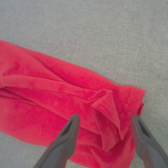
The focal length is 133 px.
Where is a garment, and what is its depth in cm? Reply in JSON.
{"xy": [39, 87], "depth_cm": 17.2}
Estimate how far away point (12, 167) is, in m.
0.197
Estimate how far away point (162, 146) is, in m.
0.158
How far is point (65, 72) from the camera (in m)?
0.187
